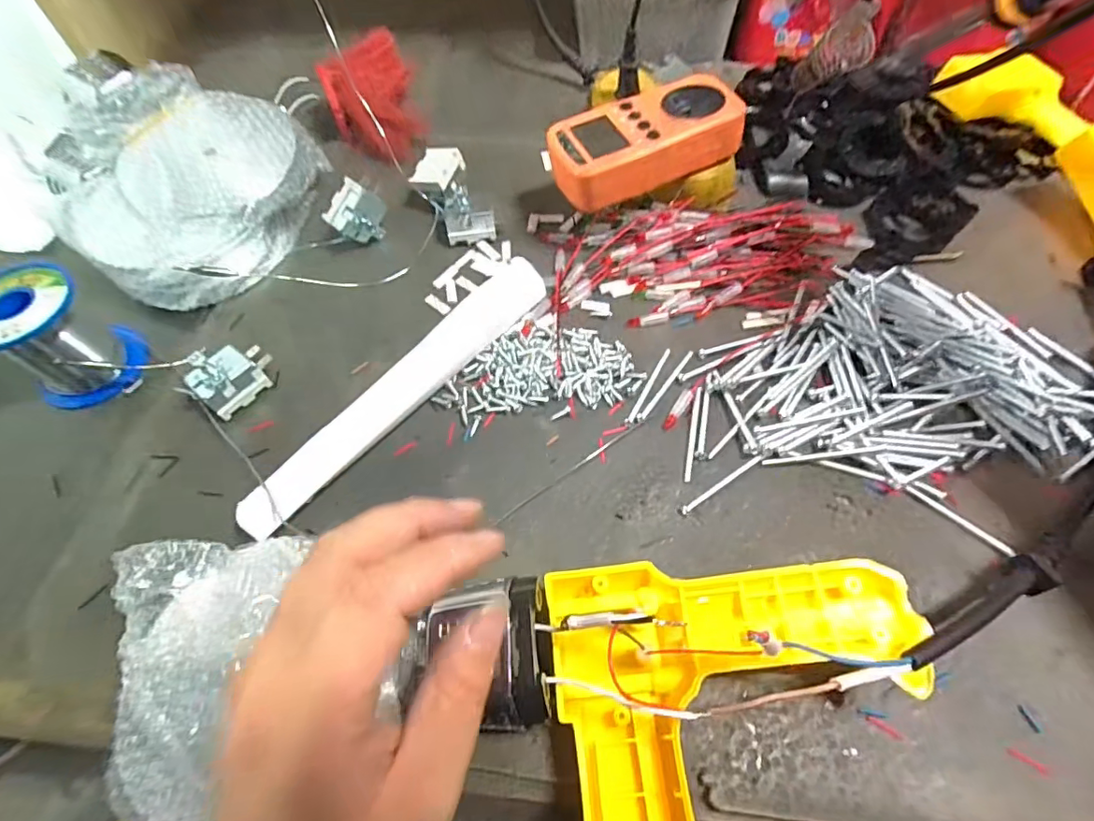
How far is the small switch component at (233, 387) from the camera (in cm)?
32.8
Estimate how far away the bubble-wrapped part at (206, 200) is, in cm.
39.0
